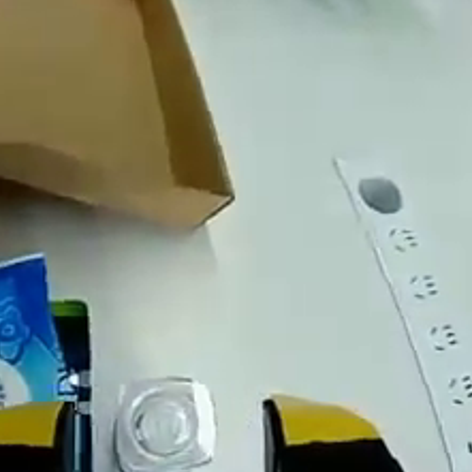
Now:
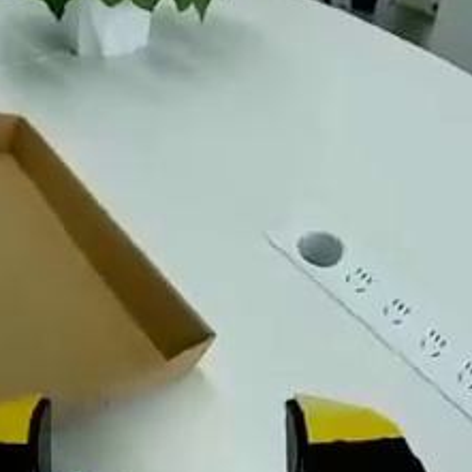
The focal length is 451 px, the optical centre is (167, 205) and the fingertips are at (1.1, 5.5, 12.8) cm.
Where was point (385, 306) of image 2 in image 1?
[415, 276]
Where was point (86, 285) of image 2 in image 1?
[147, 121]
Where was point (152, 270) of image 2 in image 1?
[209, 125]
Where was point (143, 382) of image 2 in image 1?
[147, 205]
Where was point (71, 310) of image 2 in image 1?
[120, 130]
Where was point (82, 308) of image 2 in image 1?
[131, 134]
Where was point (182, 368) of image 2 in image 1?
[189, 214]
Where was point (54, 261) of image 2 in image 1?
[129, 91]
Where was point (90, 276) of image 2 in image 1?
[155, 118]
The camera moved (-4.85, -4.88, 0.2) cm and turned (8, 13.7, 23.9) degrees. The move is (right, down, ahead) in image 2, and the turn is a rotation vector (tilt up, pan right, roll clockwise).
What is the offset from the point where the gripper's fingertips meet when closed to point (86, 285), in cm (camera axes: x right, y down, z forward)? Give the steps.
Match in image 1: (147, 121)
Lens distortion: small
Corrected for the turn = (147, 121) rotated by (-8, -13.7, -23.9) degrees = (19, 220)
Disparity in x = 19 - 86 = -67 px
Pixels from centre = 19 - 167 = -148 px
Depth = (focal length · move right - pixels from centre · move ahead) / disparity = (451 · (-4.85) - (-148) · 0.2) / (-67) = (-2187.35 - (-29.6)) / (-67) = -2157.75 / (-67) = 32.2 cm
Right of the camera = (x - centre x) · depth / focal length = (86 - 167) · 32.2 / 451 = -5.8 cm
Down from the camera = (y - centre y) · depth / focal length = (285 - 205) · 32.2 / 451 = 5.7 cm
From the fingertips = (right, down, depth) - fingertips = (-5.8, 5.7, 32.2) - (1.1, 5.5, 12.8) = (-6.9, 0.2, 19.4) cm
Between the fingers? no
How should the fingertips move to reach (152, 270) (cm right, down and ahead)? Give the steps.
Match in image 1: (209, 125)
Lens distortion: small
Corrected for the turn = (209, 125) rotated by (-8, -13.7, -23.9) degrees = (81, 199)
Disparity in x = 81 - 152 = -71 px
Pixels from centre = 81 - 167 = -86 px
Depth = (focal length · move right - pixels from centre · move ahead) / disparity = (451 · (-4.85) - (-86) · 0.2) / (-71) = (-2187.35 - (-17.2)) / (-71) = -2170.15 / (-71) = 30.6 cm
Right of the camera = (x - centre x) · depth / focal length = (152 - 167) · 30.6 / 451 = -1.0 cm
Down from the camera = (y - centre y) · depth / focal length = (270 - 205) · 30.6 / 451 = 4.4 cm
From the fingertips = (right, down, depth) - fingertips = (-1.0, 4.4, 30.6) - (1.1, 5.5, 12.8) = (-2.1, -1.1, 17.8) cm
Between the fingers? no
